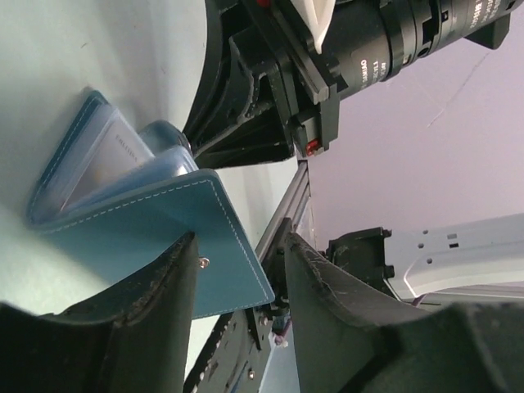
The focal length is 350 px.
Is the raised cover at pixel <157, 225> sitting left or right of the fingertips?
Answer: left
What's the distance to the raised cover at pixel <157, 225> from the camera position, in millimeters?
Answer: 141 mm
